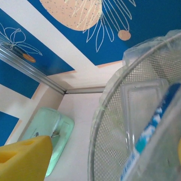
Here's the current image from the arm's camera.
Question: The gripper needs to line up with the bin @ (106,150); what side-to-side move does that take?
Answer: 10 mm to the left

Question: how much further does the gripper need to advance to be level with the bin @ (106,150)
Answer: 64 mm

